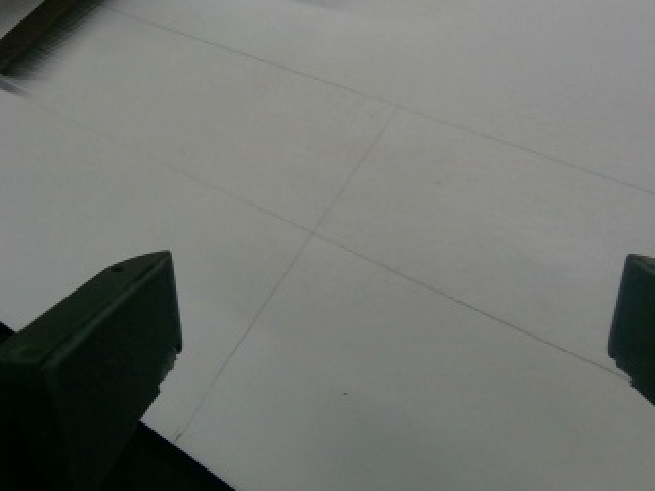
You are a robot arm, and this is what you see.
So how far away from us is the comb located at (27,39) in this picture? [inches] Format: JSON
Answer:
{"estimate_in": 12.6}
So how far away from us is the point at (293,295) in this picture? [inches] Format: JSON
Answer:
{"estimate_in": 8.1}
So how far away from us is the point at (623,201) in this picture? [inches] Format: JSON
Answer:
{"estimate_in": 8.1}
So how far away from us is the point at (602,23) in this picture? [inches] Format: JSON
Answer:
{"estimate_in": 10.3}
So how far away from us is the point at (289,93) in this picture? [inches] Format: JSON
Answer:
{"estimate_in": 10.5}
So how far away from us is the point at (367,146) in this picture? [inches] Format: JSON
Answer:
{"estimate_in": 9.5}
